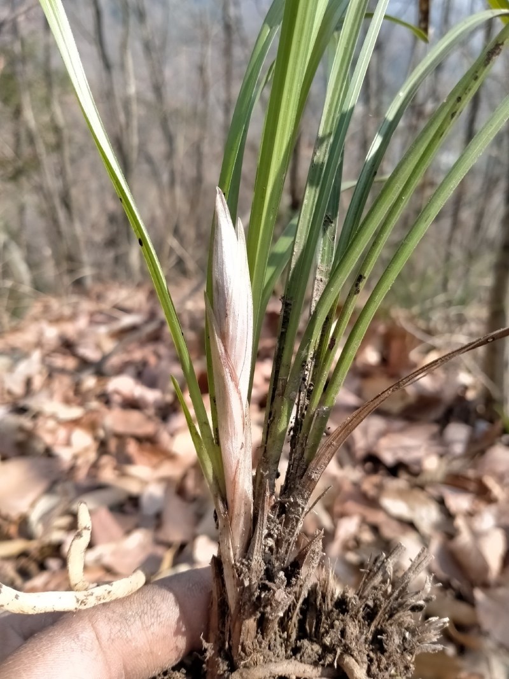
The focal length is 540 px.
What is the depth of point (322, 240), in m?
0.119
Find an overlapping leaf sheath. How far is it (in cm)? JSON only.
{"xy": [233, 368], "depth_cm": 11.2}
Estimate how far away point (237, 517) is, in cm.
11.7
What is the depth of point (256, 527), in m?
0.117
